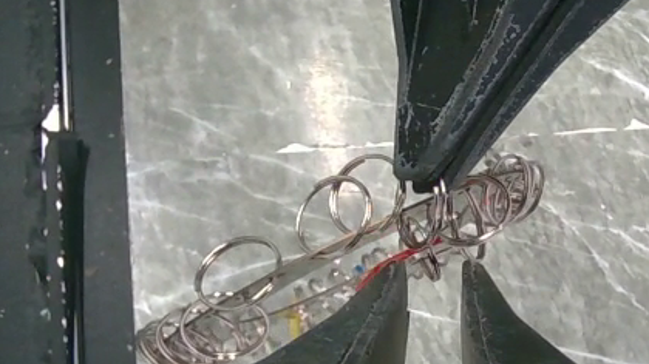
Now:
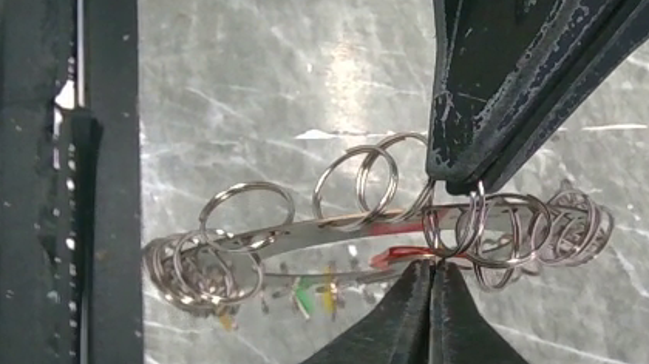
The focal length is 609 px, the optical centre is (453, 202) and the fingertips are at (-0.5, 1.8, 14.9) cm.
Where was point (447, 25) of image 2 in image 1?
[406, 45]
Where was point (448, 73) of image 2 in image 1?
[409, 86]
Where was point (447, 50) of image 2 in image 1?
[407, 66]
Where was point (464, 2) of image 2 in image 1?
[420, 24]
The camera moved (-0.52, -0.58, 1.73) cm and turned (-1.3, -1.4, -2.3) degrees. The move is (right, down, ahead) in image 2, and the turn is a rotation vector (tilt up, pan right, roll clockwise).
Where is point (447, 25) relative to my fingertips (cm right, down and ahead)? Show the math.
Match in image 1: (406, 45)
Lens distortion: small
Corrected for the turn = (406, 45) rotated by (1.3, 1.4, 2.3) degrees = (427, 29)
Parallax in x = 427 - 447 = -20 px
Pixels from centre = 427 - 453 = -26 px
Depth = (focal length * move right - pixels from centre * move ahead) / parallax = (609 * (-0.52) - (-26) * 1.73) / (-20) = (-316.68 - (-44.98)) / (-20) = -271.7 / (-20) = 13.6 cm
Right of the camera = (x - centre x) * depth / focal length = (447 - 453) * 13.6 / 609 = -0.1 cm
Down from the camera = (y - centre y) * depth / focal length = (25 - 202) * 13.6 / 609 = -4.0 cm
Offset = (right, down, depth) - fingertips = (-0.1, -4.0, 13.6) - (-0.5, 1.8, 14.9) = (0.4, -5.8, -1.3) cm
Between the fingers? no
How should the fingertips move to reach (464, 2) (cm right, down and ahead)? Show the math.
Match in image 1: (420, 24)
Lens distortion: small
Corrected for the turn = (420, 24) rotated by (1.3, 1.4, 2.3) degrees = (442, 8)
Parallax in x = 442 - 464 = -22 px
Pixels from centre = 442 - 453 = -11 px
Depth = (focal length * move right - pixels from centre * move ahead) / parallax = (609 * (-0.52) - (-11) * 1.73) / (-22) = (-316.68 - (-19.03)) / (-22) = -297.65 / (-22) = 13.5 cm
Right of the camera = (x - centre x) * depth / focal length = (464 - 453) * 13.5 / 609 = 0.2 cm
Down from the camera = (y - centre y) * depth / focal length = (2 - 202) * 13.5 / 609 = -4.4 cm
Offset = (right, down, depth) - fingertips = (0.2, -4.4, 13.5) - (-0.5, 1.8, 14.9) = (0.7, -6.2, -1.4) cm
Between the fingers? no
